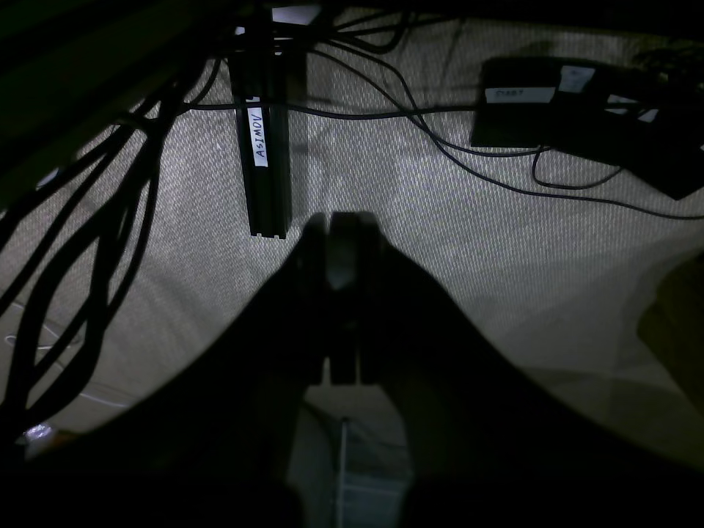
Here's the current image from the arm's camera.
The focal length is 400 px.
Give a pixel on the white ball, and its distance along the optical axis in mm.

Not in view

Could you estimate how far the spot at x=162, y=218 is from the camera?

753 mm

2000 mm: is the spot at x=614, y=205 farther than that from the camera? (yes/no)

No

